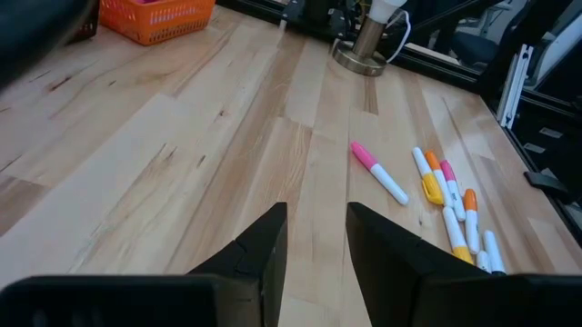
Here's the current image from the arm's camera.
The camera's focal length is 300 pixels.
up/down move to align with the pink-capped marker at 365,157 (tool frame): 1.8 inches down
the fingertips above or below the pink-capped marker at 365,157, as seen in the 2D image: below
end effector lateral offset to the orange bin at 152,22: 7.3 inches left
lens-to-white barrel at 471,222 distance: 11.4 inches
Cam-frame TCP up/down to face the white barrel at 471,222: down
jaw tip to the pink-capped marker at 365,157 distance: 8.8 inches
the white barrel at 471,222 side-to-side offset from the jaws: 6.5 inches right
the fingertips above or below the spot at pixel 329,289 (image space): above
